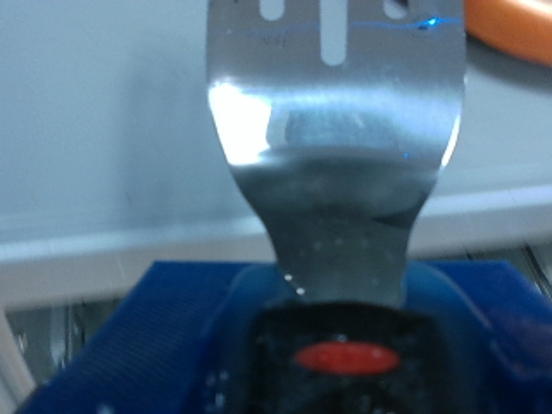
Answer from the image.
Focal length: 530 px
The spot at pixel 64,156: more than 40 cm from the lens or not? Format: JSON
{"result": false}
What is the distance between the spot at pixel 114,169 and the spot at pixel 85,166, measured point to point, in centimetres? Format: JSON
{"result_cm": 1.0}
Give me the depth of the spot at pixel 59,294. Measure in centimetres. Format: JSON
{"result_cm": 17.6}
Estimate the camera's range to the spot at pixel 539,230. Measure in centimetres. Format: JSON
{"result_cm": 20.5}
